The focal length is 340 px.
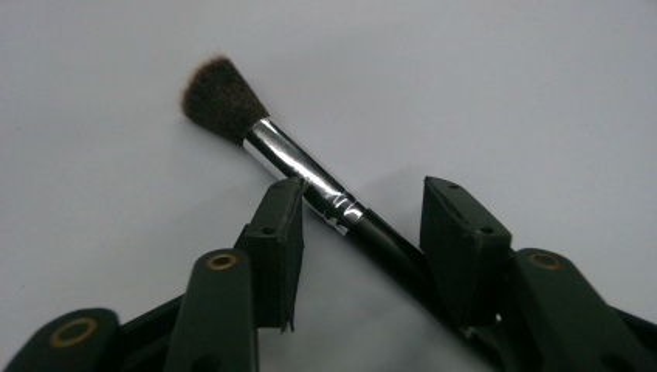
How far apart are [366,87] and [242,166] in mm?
58

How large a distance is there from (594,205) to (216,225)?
0.432ft

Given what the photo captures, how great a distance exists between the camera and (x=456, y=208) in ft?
0.25

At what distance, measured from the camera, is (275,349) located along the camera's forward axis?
9.6cm

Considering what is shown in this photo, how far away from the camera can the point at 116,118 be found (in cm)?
12.3

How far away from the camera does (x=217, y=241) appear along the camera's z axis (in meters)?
0.11

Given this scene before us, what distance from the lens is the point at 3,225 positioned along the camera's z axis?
106 millimetres

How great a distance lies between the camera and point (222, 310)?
54 millimetres

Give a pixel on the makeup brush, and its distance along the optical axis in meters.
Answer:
(310, 175), 0.096 meters

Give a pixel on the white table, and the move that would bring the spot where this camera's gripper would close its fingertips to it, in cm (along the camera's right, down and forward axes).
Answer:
[502,86], offset (6.2, -4.9, 2.4)

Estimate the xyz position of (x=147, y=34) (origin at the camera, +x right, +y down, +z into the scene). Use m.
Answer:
(-0.076, -0.063, 0.140)

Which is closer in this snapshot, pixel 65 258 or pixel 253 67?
pixel 65 258

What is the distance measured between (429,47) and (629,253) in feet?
0.35

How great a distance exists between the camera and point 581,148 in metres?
0.13

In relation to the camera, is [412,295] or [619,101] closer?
[412,295]

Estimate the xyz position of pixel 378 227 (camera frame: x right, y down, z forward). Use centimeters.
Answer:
(1.5, 1.3, 10.5)

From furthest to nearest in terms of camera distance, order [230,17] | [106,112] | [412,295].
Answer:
1. [230,17]
2. [106,112]
3. [412,295]

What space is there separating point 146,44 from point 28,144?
57 mm

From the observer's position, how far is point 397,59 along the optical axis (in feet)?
0.46
